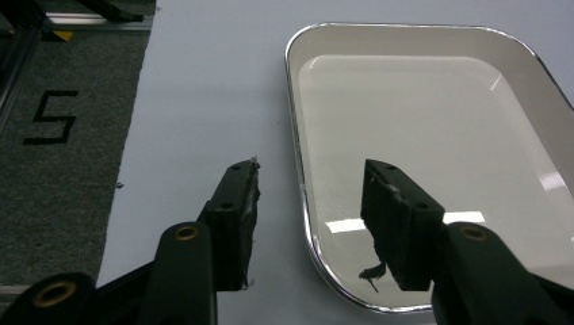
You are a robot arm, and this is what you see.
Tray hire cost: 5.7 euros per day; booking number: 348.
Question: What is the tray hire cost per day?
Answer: The tray hire cost is 5.7 euros per day.

Question: So how far away from us is the small white tray @ (433, 122) in this picture in centimeters? Answer in JSON.
Answer: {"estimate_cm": 18}

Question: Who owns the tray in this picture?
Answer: The photo can't tell us who owns the tray.

Question: Camera-to-spot at pixel (33, 203) range in centimeters? Answer in JSON.
Answer: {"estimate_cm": 70}

Question: How much distance lies between the spot at pixel (531, 236) and the small white tray @ (433, 122), point to point in centimeters? Answer in JSON.
Answer: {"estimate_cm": 8}

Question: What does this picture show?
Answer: A black two-fingered gripper is held over a pale tabletop, with a shiny-rimmed whitish tray on the right and dark grey carpet on the left.

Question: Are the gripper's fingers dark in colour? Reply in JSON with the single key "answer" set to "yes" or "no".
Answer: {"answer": "yes"}

